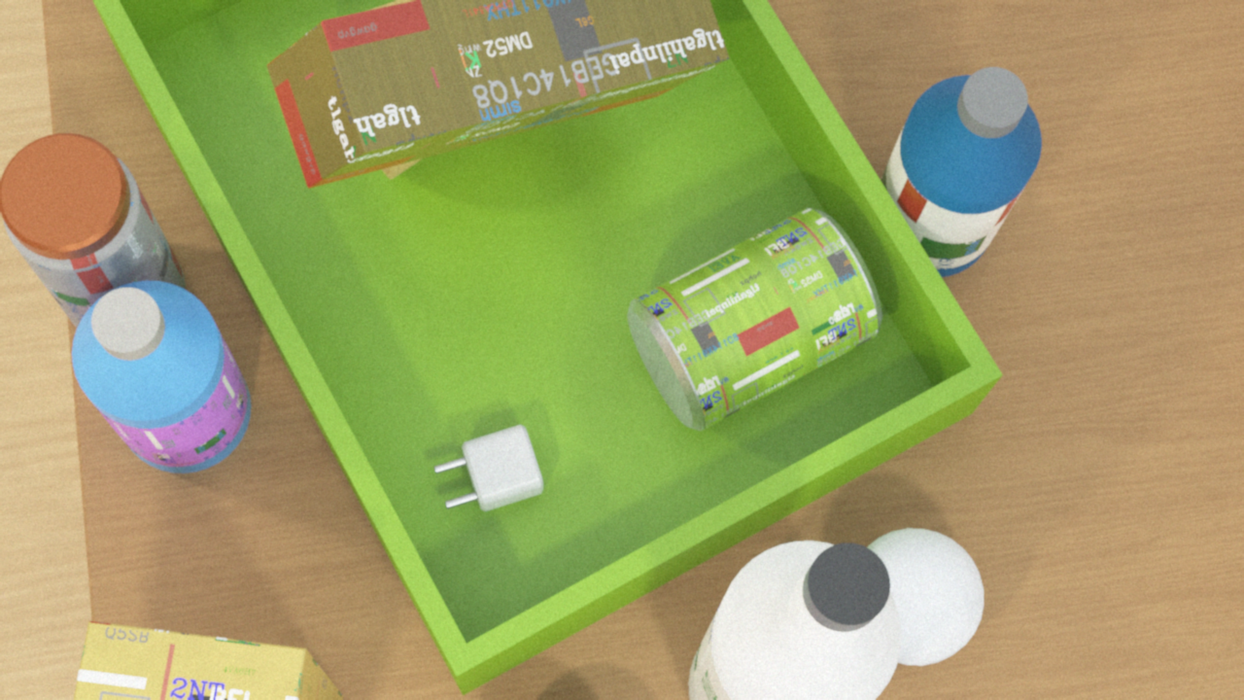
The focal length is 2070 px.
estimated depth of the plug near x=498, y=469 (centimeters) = 103
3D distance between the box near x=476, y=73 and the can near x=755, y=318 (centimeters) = 18
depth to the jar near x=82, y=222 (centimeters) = 93
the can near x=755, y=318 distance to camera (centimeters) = 101
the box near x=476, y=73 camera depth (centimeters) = 95
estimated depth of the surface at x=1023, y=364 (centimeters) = 109
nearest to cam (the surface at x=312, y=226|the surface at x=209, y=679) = surface at x=209, y=679
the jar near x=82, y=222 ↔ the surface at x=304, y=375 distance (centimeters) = 13
